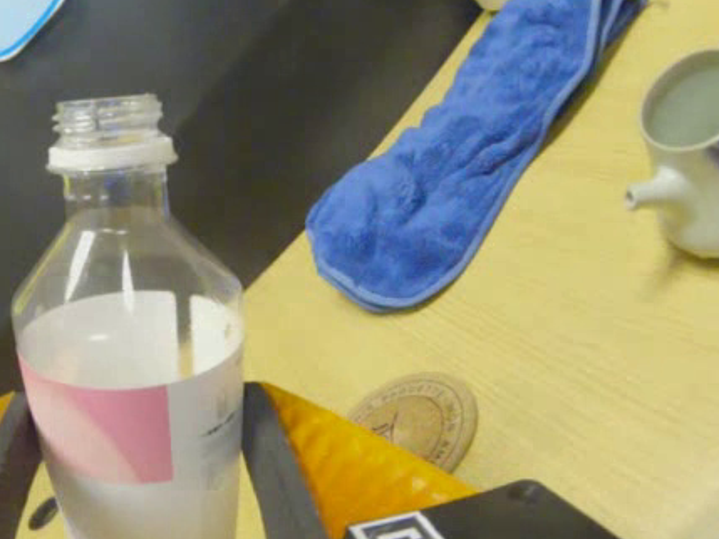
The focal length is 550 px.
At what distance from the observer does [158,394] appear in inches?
4.36

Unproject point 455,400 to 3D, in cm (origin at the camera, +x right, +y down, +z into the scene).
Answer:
(5.7, 7.9, 28.2)

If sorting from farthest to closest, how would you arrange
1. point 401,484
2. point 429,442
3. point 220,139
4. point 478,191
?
point 220,139 → point 478,191 → point 429,442 → point 401,484

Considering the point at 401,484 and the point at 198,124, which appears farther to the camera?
the point at 198,124

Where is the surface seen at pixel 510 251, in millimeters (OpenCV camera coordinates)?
(103, -8, 353)

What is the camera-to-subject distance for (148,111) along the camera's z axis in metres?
0.107

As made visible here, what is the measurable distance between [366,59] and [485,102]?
17.3cm

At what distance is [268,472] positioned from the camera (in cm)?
11.5

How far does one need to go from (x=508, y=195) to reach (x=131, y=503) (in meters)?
0.342

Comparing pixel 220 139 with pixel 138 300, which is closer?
pixel 138 300

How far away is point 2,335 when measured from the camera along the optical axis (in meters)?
0.472

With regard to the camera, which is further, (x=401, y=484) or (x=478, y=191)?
(x=478, y=191)

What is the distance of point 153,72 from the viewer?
448mm

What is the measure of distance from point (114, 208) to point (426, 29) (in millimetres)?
543

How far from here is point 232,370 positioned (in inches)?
4.97

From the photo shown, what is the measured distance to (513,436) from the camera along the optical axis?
25.7cm

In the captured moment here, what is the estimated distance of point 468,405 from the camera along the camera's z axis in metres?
0.278

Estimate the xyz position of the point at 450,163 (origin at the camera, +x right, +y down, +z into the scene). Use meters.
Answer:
(0.076, -0.090, 0.425)

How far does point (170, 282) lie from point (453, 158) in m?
0.347

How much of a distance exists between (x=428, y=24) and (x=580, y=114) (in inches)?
10.20

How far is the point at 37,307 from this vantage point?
0.344 feet

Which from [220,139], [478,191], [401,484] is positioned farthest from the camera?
[220,139]

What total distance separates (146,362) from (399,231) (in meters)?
0.298
